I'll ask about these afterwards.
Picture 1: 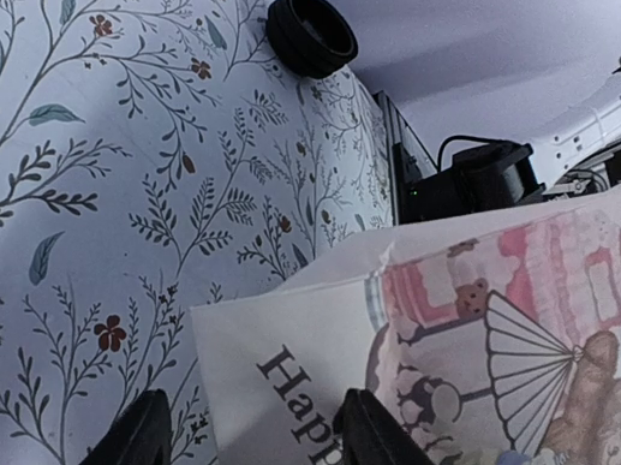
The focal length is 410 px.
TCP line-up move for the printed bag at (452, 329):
5.1 cm right, 1.6 cm up
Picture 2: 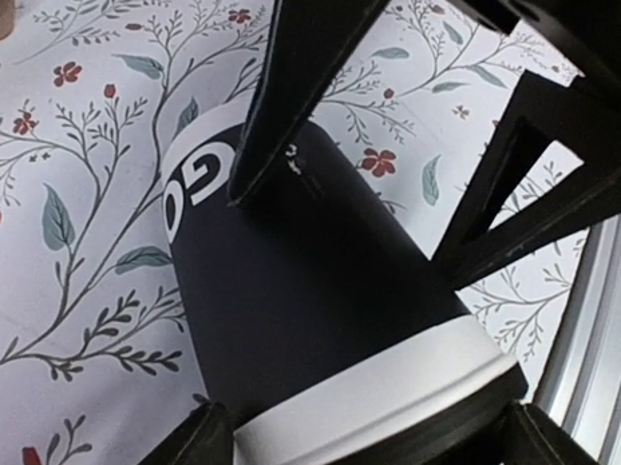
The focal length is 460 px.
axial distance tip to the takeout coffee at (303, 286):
2.0 cm
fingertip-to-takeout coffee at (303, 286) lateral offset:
1.5 cm left
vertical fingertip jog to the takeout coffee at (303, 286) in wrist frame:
2.6 cm up
